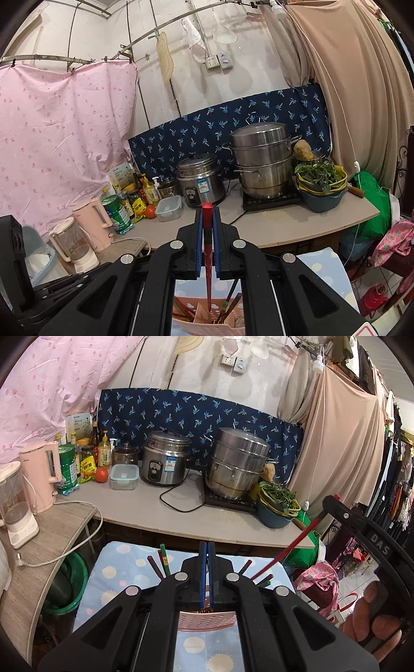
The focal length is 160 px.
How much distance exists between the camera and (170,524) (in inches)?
23.08

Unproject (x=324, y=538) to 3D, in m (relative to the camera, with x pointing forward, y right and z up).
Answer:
(1.117, 1.043, -0.311)

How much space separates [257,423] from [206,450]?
1.265ft

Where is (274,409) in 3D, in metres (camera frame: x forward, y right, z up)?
(0.978, 0.510, 0.714)

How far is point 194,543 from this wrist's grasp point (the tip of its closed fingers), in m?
0.54

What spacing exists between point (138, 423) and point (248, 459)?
0.75m

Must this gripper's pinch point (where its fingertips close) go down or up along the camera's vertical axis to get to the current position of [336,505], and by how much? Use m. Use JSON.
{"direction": "up", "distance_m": 0.033}

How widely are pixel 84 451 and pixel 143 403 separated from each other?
18.20 inches

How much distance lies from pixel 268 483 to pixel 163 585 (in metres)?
0.82

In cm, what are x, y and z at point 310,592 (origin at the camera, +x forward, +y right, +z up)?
(79.7, 70.5, -60.4)

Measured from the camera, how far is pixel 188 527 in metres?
0.60

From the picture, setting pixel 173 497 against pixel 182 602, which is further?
pixel 173 497

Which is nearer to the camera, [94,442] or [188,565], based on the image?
[188,565]

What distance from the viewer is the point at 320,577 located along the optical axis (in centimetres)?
80.5

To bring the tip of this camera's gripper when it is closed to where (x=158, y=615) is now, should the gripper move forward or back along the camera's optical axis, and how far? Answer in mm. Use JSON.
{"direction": "back", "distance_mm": 80}

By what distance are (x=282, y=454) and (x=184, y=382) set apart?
82.7 centimetres

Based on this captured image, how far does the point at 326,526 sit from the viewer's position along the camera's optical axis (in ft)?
3.52

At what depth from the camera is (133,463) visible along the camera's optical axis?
2.839 feet

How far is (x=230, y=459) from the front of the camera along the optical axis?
0.68 metres

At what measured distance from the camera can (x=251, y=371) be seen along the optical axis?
81.2cm

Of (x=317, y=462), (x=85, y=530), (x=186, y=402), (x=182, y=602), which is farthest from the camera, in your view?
(x=317, y=462)

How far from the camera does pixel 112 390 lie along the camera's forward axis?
0.71m

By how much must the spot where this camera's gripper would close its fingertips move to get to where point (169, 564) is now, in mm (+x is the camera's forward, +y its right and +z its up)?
(341, -121, -159)

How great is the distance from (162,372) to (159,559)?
3.680 feet

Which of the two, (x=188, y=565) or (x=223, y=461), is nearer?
(x=188, y=565)

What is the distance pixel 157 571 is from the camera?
0.24m

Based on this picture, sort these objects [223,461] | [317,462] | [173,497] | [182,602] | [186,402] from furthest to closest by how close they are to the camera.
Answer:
1. [317,462]
2. [186,402]
3. [173,497]
4. [223,461]
5. [182,602]
